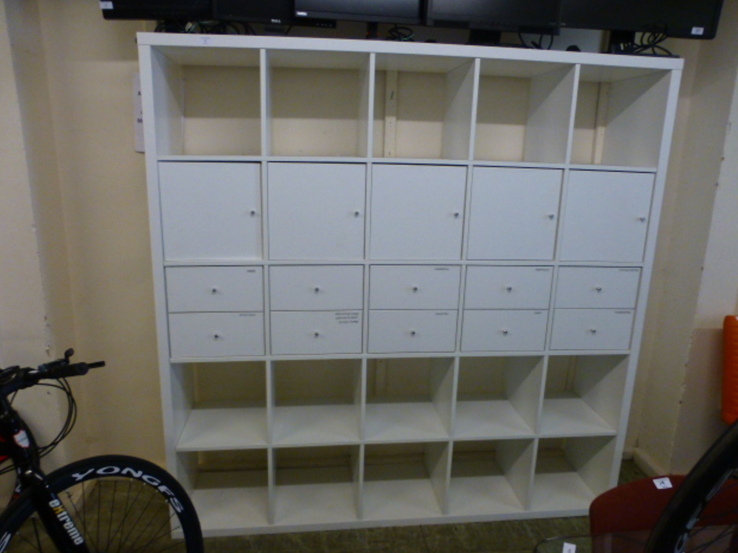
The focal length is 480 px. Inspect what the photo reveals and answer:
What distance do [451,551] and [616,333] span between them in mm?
1174

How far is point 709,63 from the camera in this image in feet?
7.18

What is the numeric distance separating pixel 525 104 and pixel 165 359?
1945mm

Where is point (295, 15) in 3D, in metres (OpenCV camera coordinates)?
(-0.27, -0.97, 1.78)

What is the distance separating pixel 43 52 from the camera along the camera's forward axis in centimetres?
198

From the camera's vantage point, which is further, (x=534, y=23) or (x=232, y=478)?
(x=232, y=478)

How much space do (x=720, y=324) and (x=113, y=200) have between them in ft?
9.40

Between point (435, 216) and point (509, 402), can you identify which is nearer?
point (435, 216)

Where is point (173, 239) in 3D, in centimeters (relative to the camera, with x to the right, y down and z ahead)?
(-74, -14, 181)

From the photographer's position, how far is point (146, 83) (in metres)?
1.69

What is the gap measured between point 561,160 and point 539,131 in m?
0.26

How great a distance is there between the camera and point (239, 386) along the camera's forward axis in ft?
7.80

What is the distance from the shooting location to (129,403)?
2.33 m

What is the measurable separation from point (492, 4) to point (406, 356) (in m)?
1.42

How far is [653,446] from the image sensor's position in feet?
8.34

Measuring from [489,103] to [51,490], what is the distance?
2.23m

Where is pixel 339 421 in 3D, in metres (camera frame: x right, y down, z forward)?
(-0.13, 0.66, 2.19)

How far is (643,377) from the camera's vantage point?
2.59 m

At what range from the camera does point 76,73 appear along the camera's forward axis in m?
2.02

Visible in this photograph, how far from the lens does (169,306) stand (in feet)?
6.08
